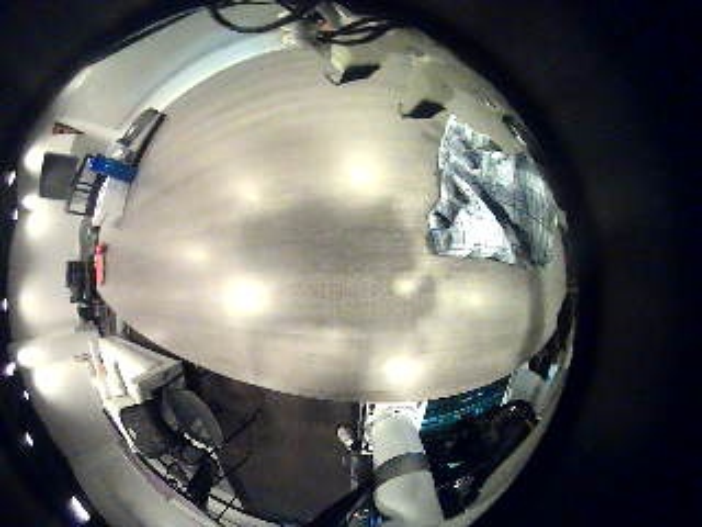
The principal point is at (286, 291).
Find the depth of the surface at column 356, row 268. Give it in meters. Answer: 0.200
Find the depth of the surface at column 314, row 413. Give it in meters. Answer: 0.991
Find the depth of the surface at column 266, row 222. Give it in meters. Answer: 0.237
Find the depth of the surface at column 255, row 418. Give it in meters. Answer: 1.063
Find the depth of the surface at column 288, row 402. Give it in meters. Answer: 1.048
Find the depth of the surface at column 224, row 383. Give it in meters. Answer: 1.212
